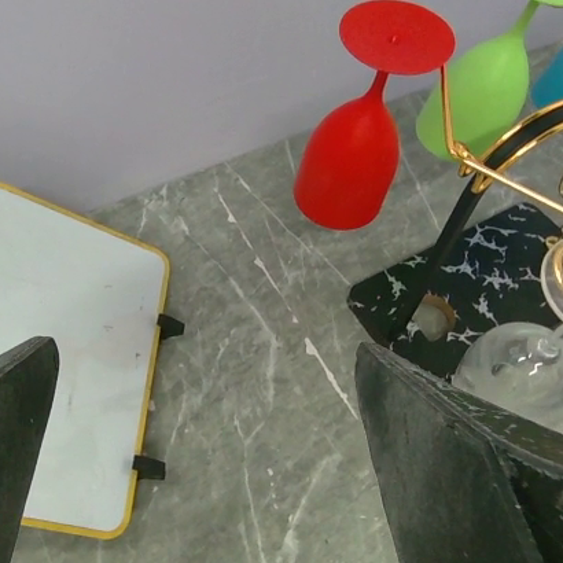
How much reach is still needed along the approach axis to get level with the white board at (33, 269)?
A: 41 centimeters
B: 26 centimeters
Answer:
B
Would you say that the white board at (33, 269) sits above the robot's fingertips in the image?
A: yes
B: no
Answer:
A
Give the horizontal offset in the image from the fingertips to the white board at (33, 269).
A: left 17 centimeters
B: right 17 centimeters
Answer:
A
